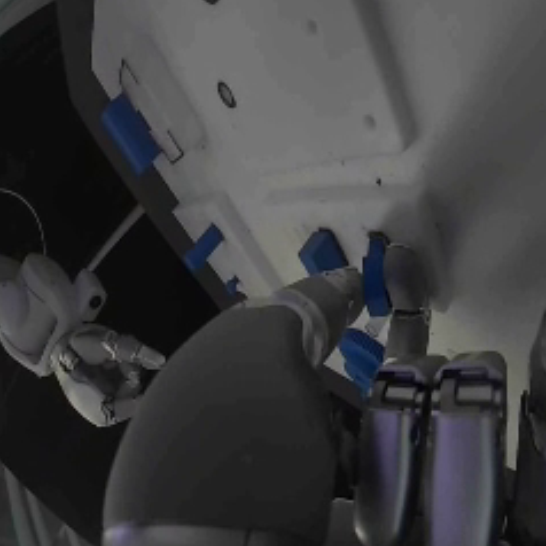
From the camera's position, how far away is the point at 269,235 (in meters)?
0.240

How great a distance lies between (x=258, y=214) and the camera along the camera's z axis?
0.232 metres

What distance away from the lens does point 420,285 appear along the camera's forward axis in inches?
4.43

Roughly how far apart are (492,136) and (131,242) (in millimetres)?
1619

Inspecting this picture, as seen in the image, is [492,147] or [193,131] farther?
[193,131]

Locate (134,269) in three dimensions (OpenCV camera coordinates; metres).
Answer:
(-0.689, -0.028, 1.506)

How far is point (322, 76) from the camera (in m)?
0.097

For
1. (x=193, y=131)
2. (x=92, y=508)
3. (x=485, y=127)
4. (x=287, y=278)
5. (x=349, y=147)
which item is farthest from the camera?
(x=92, y=508)

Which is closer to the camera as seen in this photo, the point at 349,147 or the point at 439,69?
the point at 439,69

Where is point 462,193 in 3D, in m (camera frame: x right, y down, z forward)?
(0.062, -0.023, 0.091)

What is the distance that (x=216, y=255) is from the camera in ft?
1.142

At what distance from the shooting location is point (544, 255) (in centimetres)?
7.5

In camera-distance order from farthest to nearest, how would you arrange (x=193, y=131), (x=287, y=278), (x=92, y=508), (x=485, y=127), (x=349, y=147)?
(x=92, y=508) > (x=287, y=278) > (x=193, y=131) > (x=349, y=147) > (x=485, y=127)

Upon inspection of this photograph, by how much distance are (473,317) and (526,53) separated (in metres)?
0.095

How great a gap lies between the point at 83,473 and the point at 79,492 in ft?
0.330

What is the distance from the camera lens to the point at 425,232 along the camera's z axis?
0.105 meters

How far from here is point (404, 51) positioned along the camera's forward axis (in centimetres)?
7.8

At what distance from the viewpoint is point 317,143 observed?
0.394ft

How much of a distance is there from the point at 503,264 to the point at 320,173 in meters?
0.088

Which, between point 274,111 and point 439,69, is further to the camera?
point 274,111

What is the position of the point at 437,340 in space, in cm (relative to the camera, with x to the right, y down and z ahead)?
(8.8, 2.8, 15.0)

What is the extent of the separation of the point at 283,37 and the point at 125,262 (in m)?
1.573

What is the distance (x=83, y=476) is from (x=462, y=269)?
5.528ft
